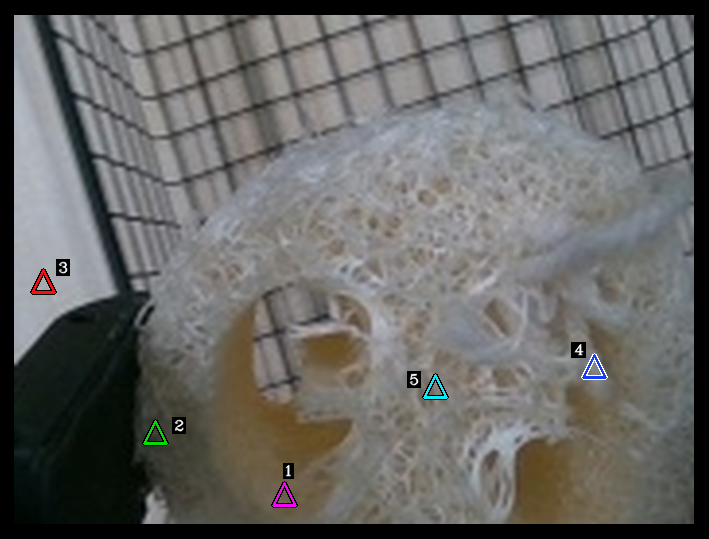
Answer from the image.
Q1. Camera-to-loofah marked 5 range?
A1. Roughly 0.071 metres from the viewpoint.

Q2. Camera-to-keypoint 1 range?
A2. The camera is 0.075 metres from keypoint 1.

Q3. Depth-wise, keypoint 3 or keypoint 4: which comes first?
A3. Keypoint 4 is closest.

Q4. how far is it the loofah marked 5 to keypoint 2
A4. Roughly 0.028 metres.

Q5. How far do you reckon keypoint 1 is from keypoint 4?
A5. The distance is about 0.029 metres.

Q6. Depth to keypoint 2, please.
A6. About 0.080 metres from the camera.

